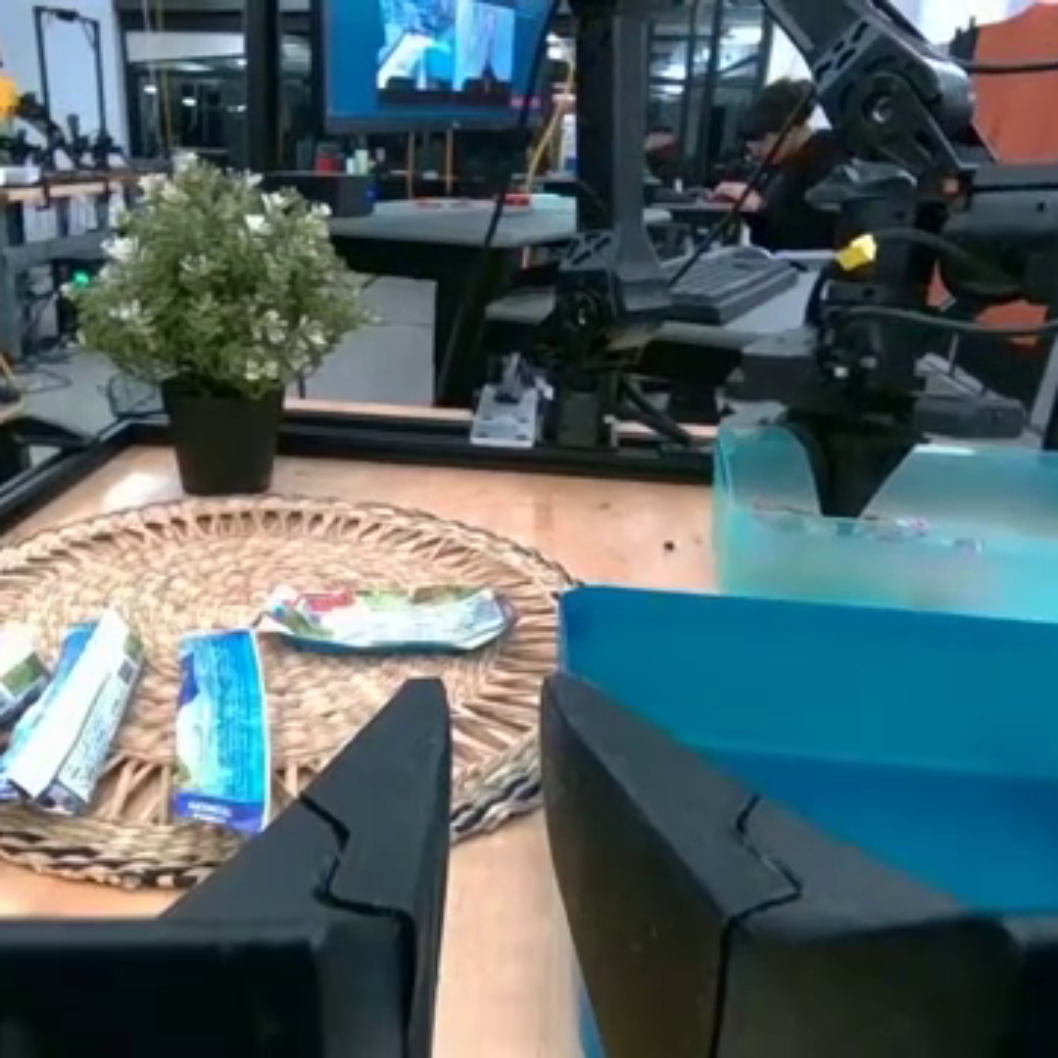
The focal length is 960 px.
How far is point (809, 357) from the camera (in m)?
0.545
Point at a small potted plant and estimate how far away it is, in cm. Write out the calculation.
Location: (218, 310)
Opposite edges: (109, 263), (301, 376)
Size in the image = √((301 - 109)² + (376 - 263)²) = 223 px
Physical size ≈ 13.9 cm
Distance = focal length · physical size / size in the image = 960 · 13.9 / 223 = 59.8 cm
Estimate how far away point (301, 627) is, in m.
0.473
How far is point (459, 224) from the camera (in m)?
1.189
